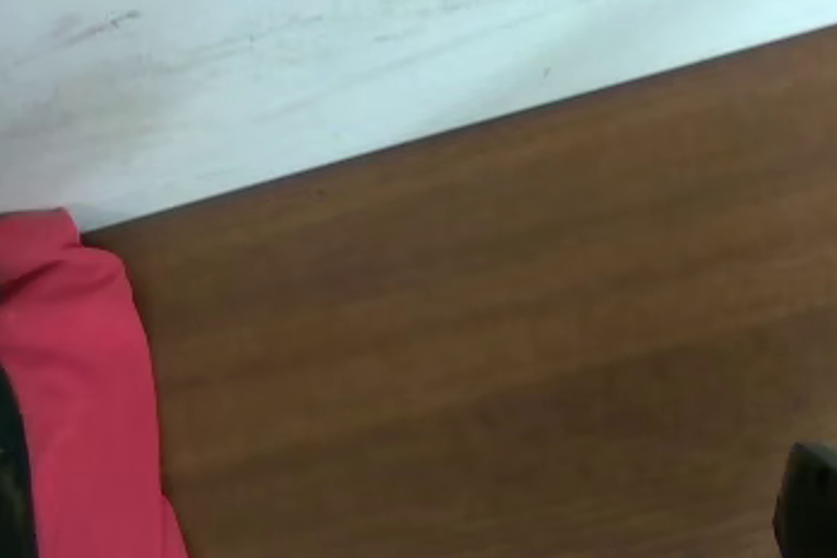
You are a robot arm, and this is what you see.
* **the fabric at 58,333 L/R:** left
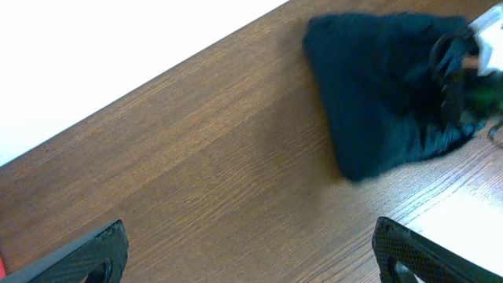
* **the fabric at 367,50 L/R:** right
